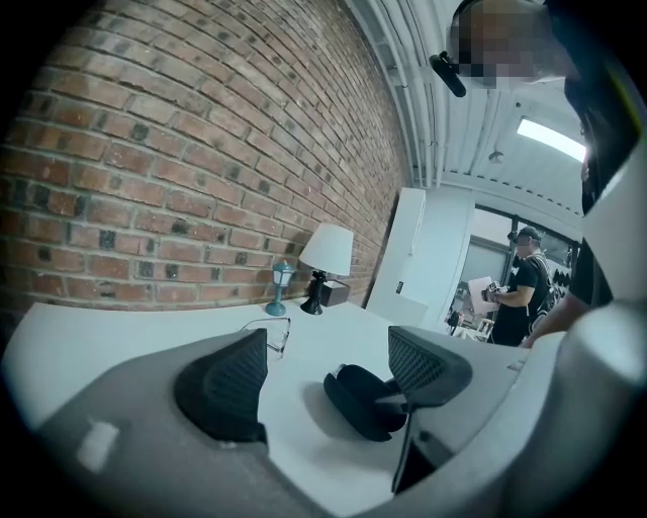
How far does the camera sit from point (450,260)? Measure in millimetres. Approximately 2016 mm
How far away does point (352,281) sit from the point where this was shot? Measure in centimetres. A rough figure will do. Approximately 124 cm
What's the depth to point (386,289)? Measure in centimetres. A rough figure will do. Approximately 152 cm
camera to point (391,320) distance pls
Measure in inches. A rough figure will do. Approximately 57 in
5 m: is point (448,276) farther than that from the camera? No
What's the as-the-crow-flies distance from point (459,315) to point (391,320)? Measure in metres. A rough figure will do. Approximately 1.61 m
